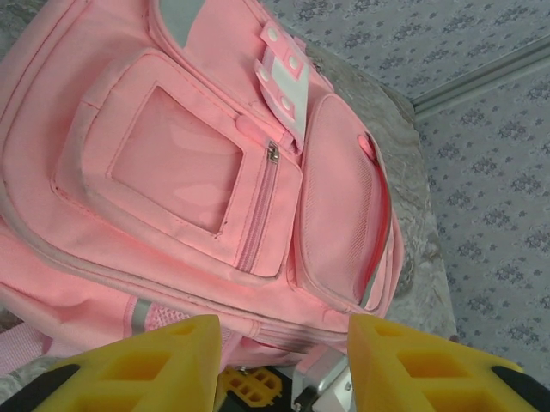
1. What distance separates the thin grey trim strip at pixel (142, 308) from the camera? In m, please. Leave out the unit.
0.210
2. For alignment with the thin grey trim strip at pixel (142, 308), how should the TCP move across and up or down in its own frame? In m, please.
left: 0.088; down: 0.077
